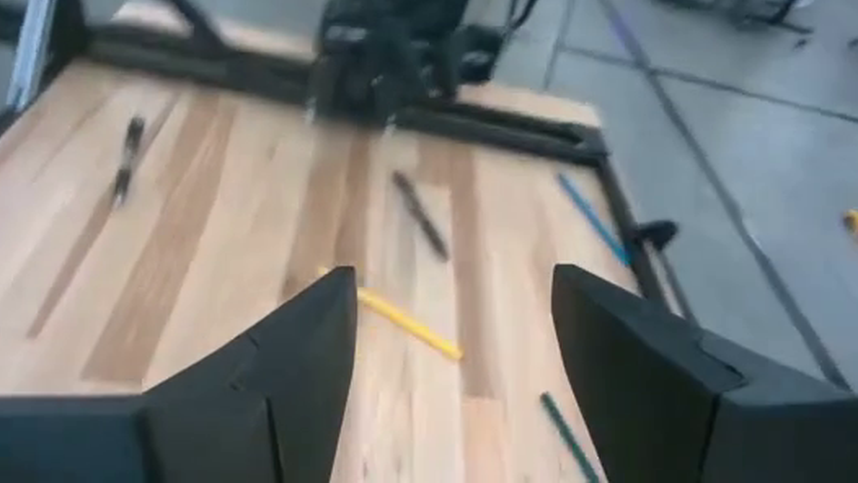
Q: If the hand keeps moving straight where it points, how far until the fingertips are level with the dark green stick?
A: 296mm
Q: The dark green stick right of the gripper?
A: yes
